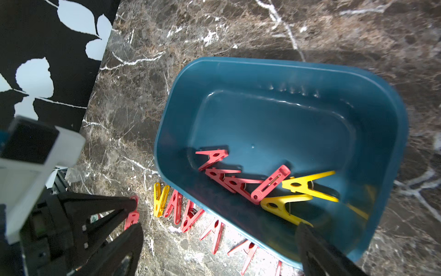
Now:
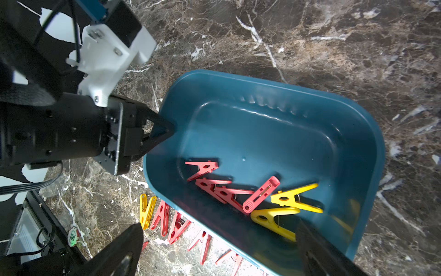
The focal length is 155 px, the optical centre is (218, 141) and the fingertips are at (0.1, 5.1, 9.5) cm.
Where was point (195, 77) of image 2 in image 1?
[201, 66]
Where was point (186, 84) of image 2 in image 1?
[192, 73]
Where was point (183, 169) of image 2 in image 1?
[194, 159]
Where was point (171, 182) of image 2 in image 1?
[182, 172]
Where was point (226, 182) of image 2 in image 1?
[236, 172]
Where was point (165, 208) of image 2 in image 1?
[177, 197]
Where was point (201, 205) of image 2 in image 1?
[212, 194]
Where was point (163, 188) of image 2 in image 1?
[175, 178]
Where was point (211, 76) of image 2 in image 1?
[219, 63]
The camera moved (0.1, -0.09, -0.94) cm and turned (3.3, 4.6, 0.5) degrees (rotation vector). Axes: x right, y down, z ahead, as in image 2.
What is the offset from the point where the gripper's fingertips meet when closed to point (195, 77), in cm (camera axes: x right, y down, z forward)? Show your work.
In image 1: (201, 66)
Lens distortion: small
Corrected for the turn = (201, 66) rotated by (-3.3, -4.6, -0.5) degrees = (188, 76)
Shift in x = 188 - 195 = -7 px, too small to triangulate
Depth by eye ~ 21.7 cm
Right of the camera ~ -3.1 cm
Down from the camera ~ -8.3 cm
Offset = (right, down, depth) - fingertips = (-3.1, -8.3, 21.7) - (0.1, 5.1, 9.5) = (-3.2, -13.4, 12.2) cm
Between the fingers? no
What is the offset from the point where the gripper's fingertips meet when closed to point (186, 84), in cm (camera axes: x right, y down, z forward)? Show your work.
In image 1: (192, 73)
Lens distortion: small
Corrected for the turn = (192, 73) rotated by (-3.3, -4.6, -0.5) degrees = (179, 83)
Shift in x = 179 - 186 = -7 px, too small to triangulate
Depth by eye ~ 22.9 cm
Right of the camera ~ -4.7 cm
Down from the camera ~ -7.9 cm
Offset = (right, down, depth) - fingertips = (-4.7, -7.9, 22.9) - (0.1, 5.1, 9.5) = (-4.8, -13.0, 13.4) cm
Between the fingers? no
